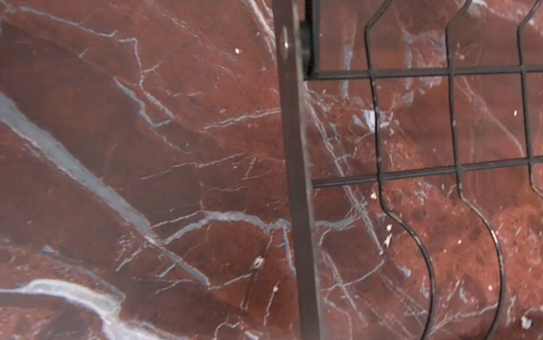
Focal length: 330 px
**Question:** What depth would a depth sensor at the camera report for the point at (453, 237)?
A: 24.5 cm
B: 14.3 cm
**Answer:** B

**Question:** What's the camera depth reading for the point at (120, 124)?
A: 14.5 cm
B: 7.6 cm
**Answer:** A

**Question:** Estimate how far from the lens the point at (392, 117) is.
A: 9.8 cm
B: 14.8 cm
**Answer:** B

